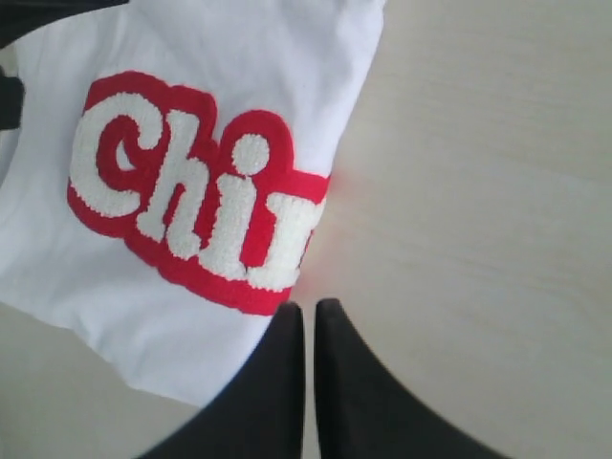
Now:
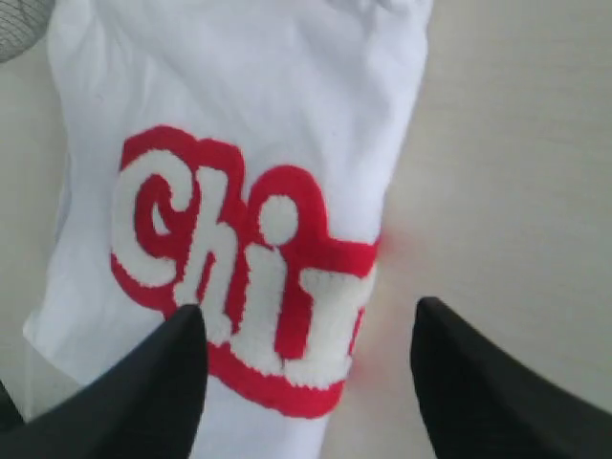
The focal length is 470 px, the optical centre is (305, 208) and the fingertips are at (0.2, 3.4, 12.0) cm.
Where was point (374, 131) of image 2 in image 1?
[337, 87]
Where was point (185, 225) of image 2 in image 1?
[153, 161]
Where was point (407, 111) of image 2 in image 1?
[364, 73]
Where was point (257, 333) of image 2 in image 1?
[225, 247]
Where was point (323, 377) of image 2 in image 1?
[279, 282]
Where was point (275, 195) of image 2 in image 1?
[248, 134]
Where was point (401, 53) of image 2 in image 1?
[363, 26]
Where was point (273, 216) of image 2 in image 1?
[246, 151]
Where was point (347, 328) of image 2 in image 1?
[301, 244]
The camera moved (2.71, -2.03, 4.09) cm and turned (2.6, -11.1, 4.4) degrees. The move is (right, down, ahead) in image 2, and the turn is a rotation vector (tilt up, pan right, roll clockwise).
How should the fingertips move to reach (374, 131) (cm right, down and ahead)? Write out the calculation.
In image 1: (337, 87)
Lens distortion: small
Without the rotation = (337, 87) rotated by (-2.6, 11.1, -4.4) degrees = (421, 101)
Disparity in x = 421 − 374 = 47 px
Pixels from centre = 421 − 305 = 116 px
Depth = (focal length × move right − pixels from centre × move ahead) ÷ disparity = (470 × 2.71 − 116 × 4.09) ÷ 47 = (1273.7 − 474.44) ÷ 47 = 799.26 ÷ 47 = 17.0 cm
Right of the camera = (x − centre x) × depth ÷ focal length = (374 − 305) × 17.0 ÷ 470 = 2.5 cm
Down from the camera = (y − centre y) × depth ÷ focal length = (131 − 208) × 17.0 ÷ 470 = -2.8 cm
Offset = (right, down, depth) − fingertips = (2.5, -2.8, 17.0) − (0.2, 3.4, 12.0) = (2.3, -6.2, 5.0) cm
Between the fingers? no
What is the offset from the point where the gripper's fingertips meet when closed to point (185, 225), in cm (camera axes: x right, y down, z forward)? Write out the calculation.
In image 1: (153, 161)
Lens distortion: small
Without the rotation = (153, 161) rotated by (-2.6, 11.1, -4.4) degrees = (247, 192)
Disparity in x = 247 − 185 = 62 px
Pixels from centre = 247 − 305 = -58 px
Depth = (focal length × move right − pixels from centre × move ahead) ÷ disparity = (470 × 2.71 − (-58) × 4.09) ÷ 62 = (1273.7 − (-237.22)) ÷ 62 = 1510.92 ÷ 62 = 24.4 cm
Right of the camera = (x − centre x) × depth ÷ focal length = (185 − 305) × 24.4 ÷ 470 = -6.2 cm
Down from the camera = (y − centre y) × depth ÷ focal length = (225 − 208) × 24.4 ÷ 470 = 0.9 cm
Offset = (right, down, depth) − fingertips = (-6.2, 0.9, 24.4) − (0.2, 3.4, 12.0) = (-6.4, -2.5, 12.4) cm
Between the fingers? no
